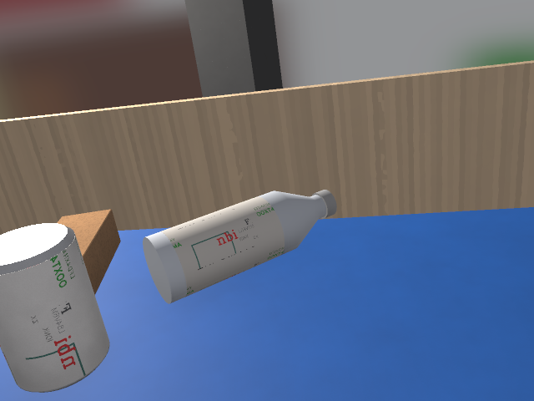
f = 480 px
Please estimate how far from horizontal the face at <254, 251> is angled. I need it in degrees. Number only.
87
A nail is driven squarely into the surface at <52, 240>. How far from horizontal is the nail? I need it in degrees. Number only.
90
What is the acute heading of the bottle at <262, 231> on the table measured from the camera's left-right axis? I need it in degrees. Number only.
32
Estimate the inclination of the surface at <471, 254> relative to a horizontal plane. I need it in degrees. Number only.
0
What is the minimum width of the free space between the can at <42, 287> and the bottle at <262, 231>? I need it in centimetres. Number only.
6
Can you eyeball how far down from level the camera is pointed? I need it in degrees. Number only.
22
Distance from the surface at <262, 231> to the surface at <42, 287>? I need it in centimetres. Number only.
20
